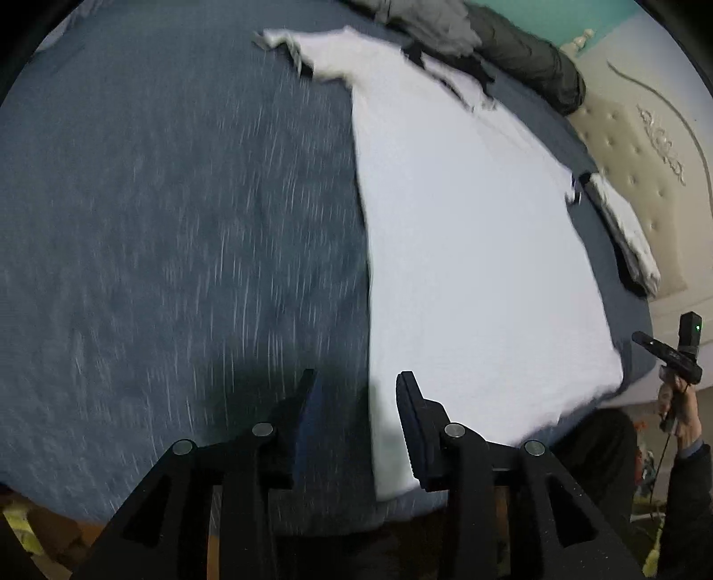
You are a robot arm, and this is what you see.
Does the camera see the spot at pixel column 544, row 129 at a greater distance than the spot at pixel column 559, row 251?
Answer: yes
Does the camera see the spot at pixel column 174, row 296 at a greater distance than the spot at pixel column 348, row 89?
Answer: no
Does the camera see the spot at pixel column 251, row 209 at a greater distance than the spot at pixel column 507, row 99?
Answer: no
